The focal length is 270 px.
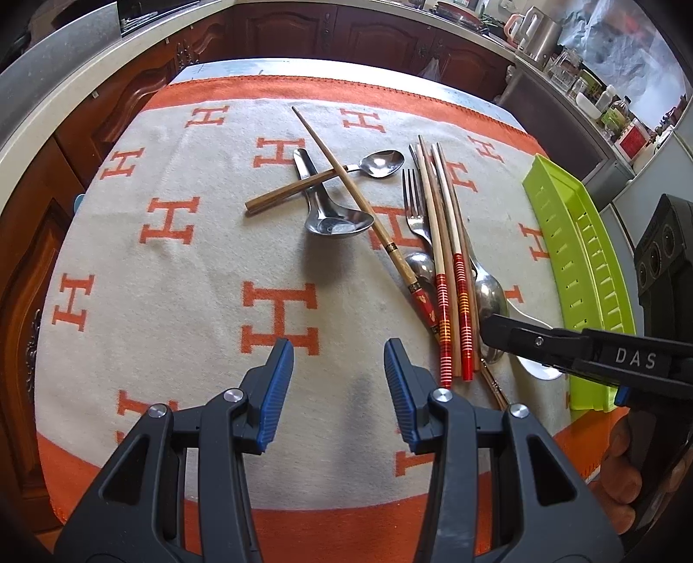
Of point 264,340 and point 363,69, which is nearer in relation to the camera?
point 264,340

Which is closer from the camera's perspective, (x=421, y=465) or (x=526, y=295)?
(x=421, y=465)

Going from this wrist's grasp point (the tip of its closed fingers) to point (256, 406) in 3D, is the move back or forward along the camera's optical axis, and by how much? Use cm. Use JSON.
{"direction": "back", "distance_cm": 5.7}

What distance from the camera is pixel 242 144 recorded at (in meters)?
0.22

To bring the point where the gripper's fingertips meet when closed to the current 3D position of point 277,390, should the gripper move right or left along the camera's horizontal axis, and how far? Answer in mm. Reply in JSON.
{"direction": "left", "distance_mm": 23}

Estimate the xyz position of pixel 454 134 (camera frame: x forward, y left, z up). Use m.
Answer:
(0.290, -0.149, 0.178)

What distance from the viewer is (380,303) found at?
6.71 inches

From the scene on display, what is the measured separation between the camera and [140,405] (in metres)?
0.11

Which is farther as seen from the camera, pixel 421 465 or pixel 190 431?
pixel 421 465

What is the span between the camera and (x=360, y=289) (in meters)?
0.17

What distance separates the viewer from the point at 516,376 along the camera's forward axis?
0.525 feet

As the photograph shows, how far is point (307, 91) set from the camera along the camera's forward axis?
0.925ft

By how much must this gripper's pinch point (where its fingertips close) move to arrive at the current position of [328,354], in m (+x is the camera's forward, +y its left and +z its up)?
(0.020, 0.006, -0.013)

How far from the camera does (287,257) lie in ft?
0.57

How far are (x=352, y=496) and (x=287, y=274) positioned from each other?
14.5 cm

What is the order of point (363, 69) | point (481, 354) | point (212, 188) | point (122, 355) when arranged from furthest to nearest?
point (363, 69) > point (212, 188) > point (481, 354) > point (122, 355)

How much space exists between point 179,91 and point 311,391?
1.304 ft

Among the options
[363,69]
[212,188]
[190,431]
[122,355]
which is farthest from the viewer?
[363,69]

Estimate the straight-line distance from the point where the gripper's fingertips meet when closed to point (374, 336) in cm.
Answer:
3.7

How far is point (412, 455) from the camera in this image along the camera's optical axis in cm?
12.8

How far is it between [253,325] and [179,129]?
23.3 centimetres

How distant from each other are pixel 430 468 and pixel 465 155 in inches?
12.36

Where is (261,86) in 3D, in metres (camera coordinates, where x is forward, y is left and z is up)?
(0.276, 0.101, 0.243)

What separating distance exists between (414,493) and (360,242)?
176 millimetres

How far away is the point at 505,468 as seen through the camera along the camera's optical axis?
50 mm

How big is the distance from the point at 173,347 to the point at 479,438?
6.36 inches

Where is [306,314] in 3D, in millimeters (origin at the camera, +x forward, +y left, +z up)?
(159, 20, -26)
